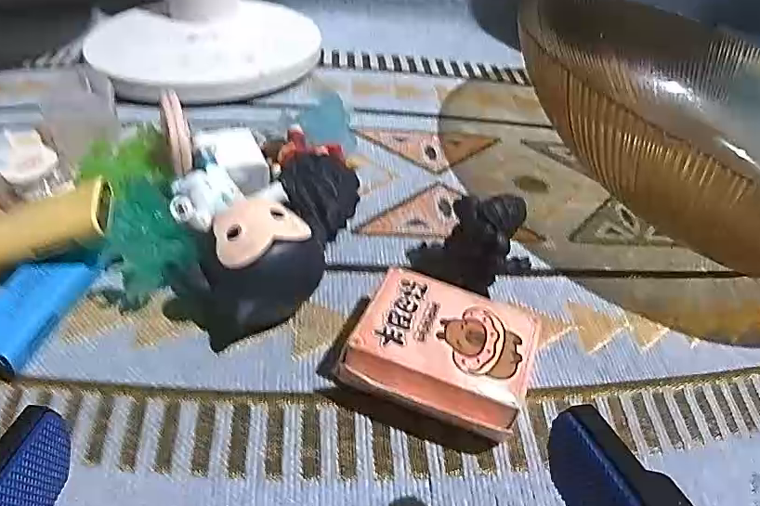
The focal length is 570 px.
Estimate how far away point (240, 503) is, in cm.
14.7
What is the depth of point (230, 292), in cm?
17.6
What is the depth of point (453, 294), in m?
0.187
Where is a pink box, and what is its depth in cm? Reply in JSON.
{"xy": [434, 348], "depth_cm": 16.9}
